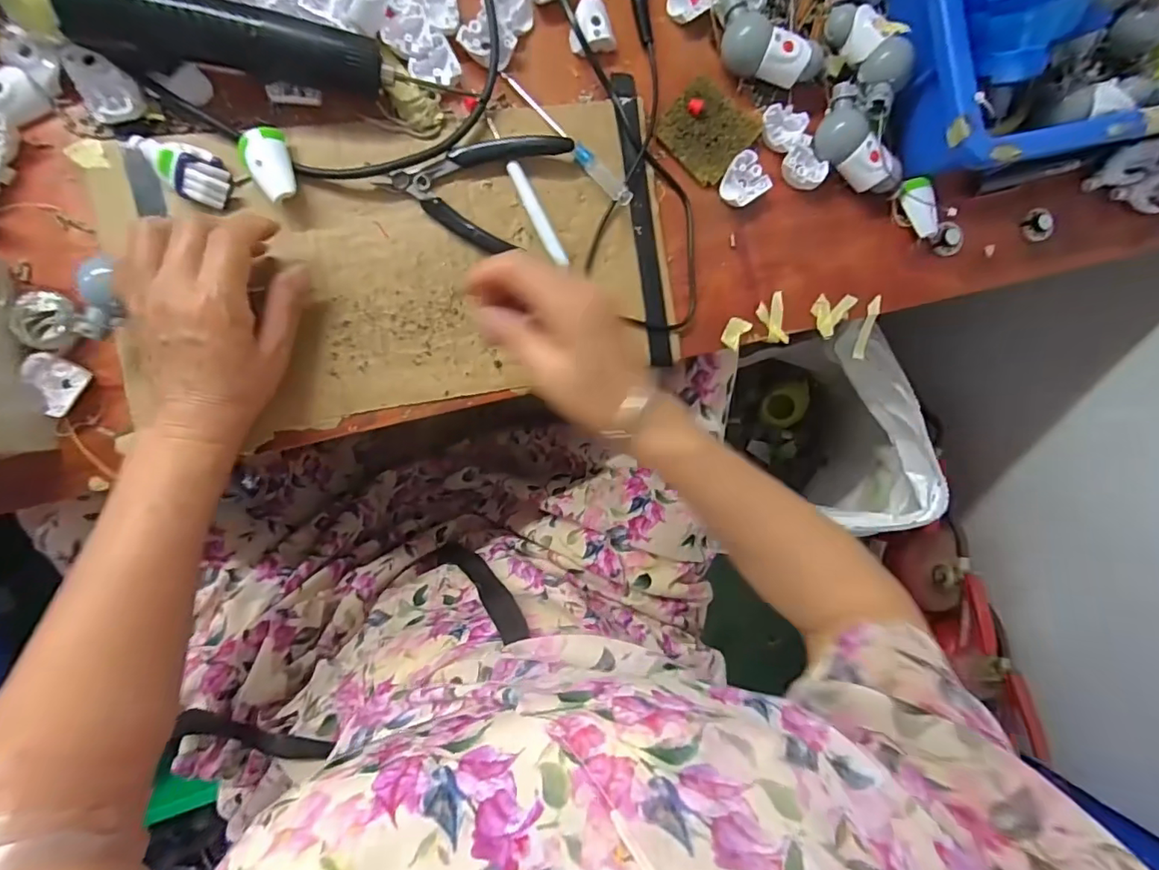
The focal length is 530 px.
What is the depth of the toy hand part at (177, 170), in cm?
33.1
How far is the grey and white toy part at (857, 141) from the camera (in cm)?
39.3
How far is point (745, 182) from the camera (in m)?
0.387
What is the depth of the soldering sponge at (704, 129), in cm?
39.0
